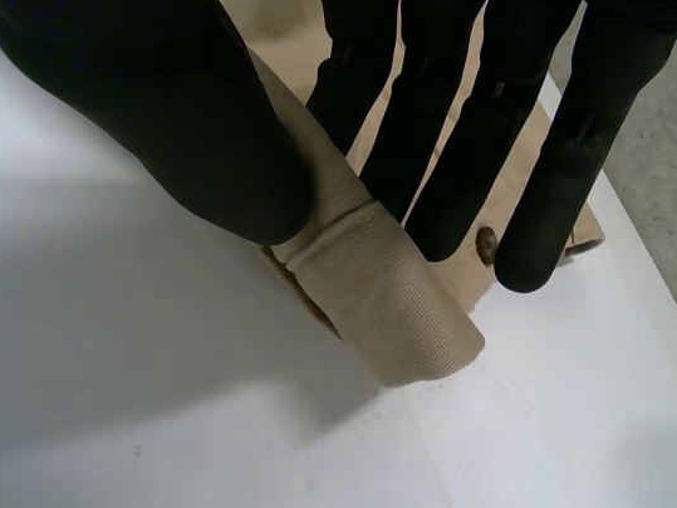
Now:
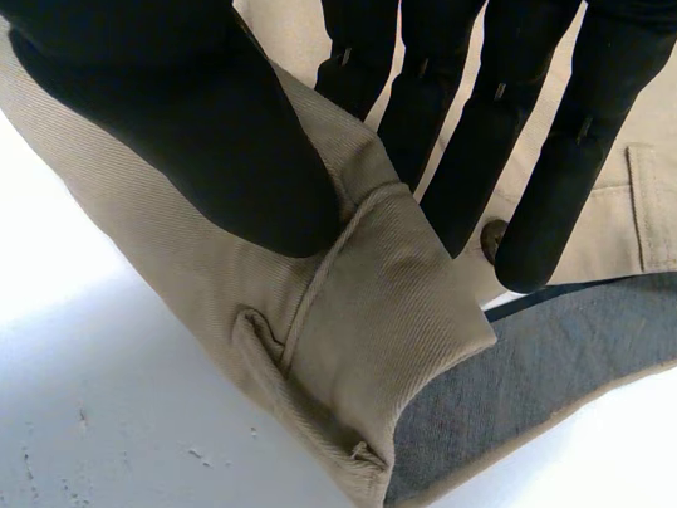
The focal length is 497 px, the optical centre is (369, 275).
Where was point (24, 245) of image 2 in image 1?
out of view
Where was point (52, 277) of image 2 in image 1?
out of view
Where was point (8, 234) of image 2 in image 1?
out of view
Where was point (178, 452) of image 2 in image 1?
out of view
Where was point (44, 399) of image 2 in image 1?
out of view
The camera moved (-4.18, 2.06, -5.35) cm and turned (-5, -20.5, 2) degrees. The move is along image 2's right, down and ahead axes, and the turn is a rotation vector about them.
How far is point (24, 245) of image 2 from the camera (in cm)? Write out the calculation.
In image 1: out of view, so can't triangulate
Depth: about 13.6 cm
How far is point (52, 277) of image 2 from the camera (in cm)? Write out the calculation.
In image 1: out of view, so can't triangulate
Depth: about 13.6 cm
